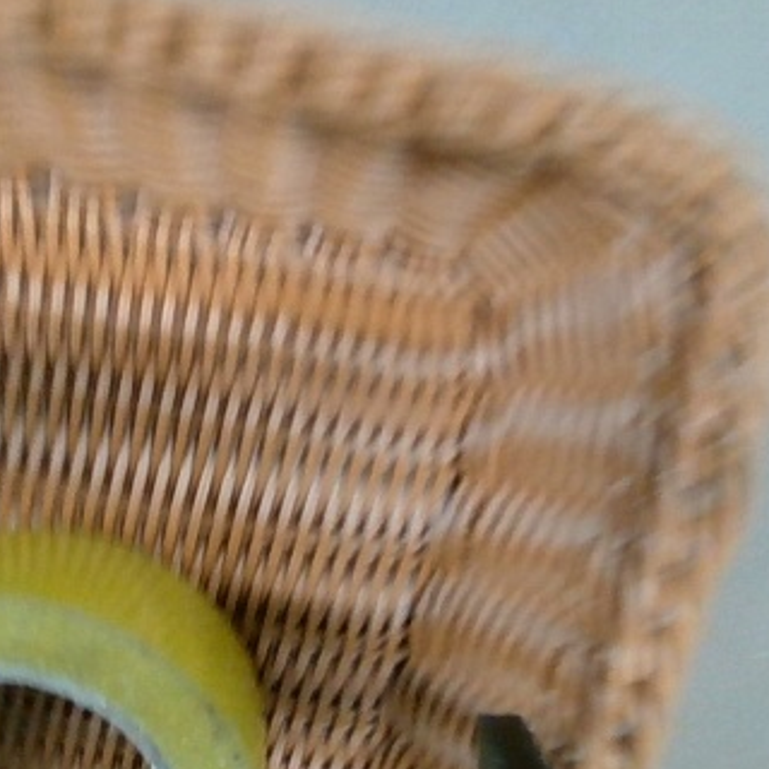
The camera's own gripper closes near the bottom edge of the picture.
Along its own axes, the gripper should go toward the tape by 2.9 cm left and 1.8 cm up.
The fingertips would draw even with the tape after a forward move of 1.3 cm.
